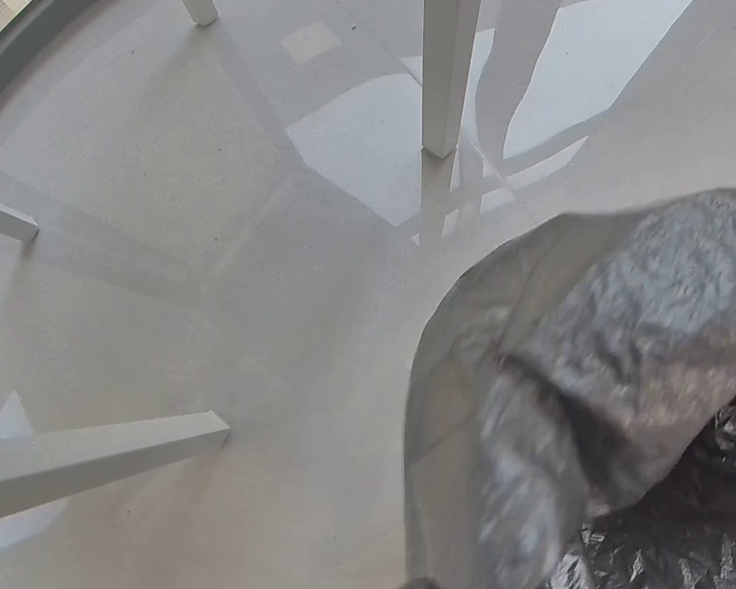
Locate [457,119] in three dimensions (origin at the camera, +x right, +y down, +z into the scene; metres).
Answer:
(0.070, -0.153, 0.312)

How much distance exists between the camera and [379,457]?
0.302m

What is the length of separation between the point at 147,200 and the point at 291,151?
16.4 centimetres

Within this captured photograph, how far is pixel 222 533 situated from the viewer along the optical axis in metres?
0.304

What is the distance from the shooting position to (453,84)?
0.874 ft

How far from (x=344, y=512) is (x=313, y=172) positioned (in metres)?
0.315

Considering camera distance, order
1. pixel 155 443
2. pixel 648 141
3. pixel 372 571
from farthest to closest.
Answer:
pixel 648 141
pixel 372 571
pixel 155 443

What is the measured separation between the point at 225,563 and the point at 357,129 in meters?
0.437

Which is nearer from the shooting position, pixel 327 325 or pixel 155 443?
pixel 155 443

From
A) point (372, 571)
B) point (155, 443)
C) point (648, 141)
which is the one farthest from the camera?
point (648, 141)

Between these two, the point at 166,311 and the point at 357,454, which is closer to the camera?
the point at 357,454

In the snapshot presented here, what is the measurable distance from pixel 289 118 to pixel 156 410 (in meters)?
0.315

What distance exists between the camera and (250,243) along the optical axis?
364 millimetres

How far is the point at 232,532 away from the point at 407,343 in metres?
0.242

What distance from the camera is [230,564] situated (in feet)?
0.971

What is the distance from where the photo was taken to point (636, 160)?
0.334 m

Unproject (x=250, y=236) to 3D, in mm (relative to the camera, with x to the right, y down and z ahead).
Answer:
(-112, -56, 365)

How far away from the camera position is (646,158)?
1.094 ft

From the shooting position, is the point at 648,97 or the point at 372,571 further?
the point at 648,97

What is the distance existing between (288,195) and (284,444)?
0.754ft

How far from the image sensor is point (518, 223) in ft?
1.094

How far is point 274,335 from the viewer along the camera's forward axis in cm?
34.0

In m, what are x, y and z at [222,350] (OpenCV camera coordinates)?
(-0.135, 0.047, 0.344)
